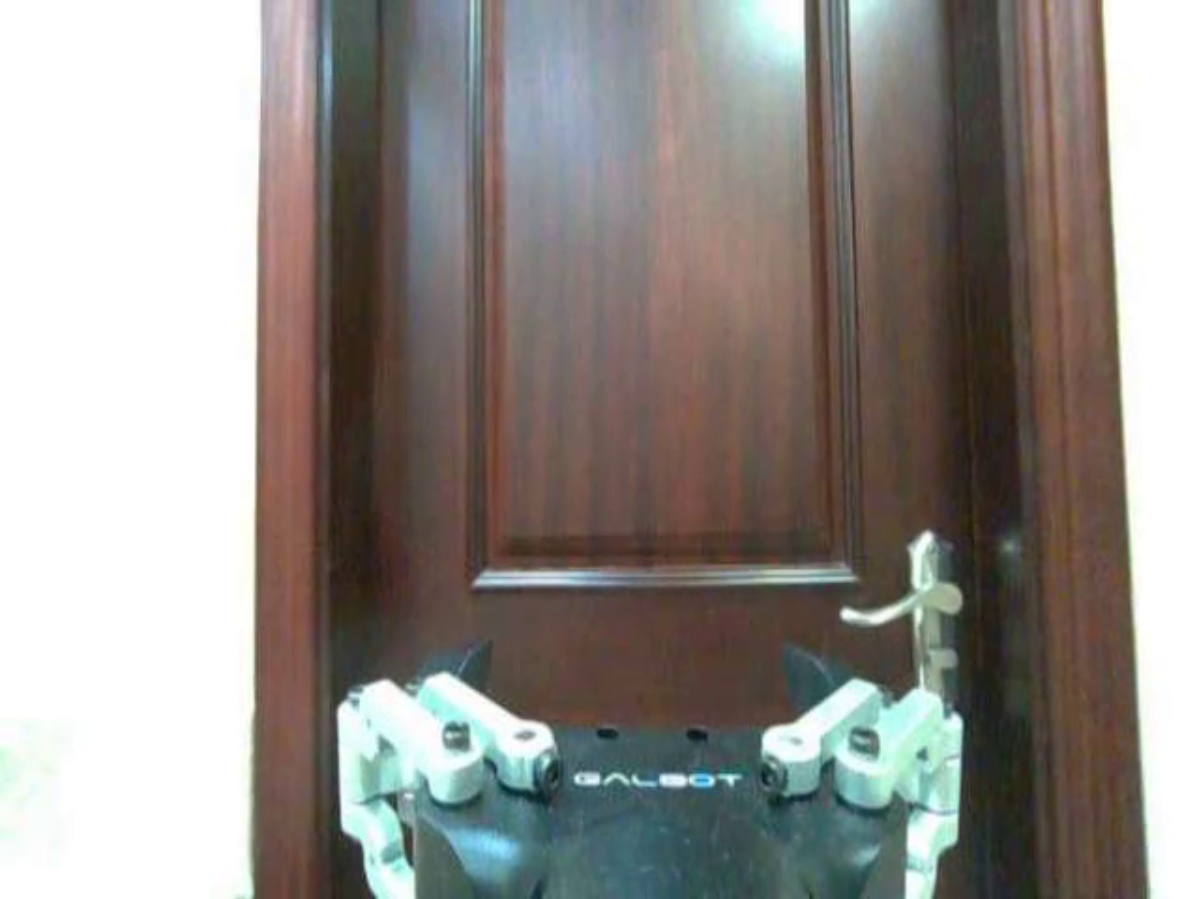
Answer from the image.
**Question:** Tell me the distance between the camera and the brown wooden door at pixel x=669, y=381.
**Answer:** Around 693 mm

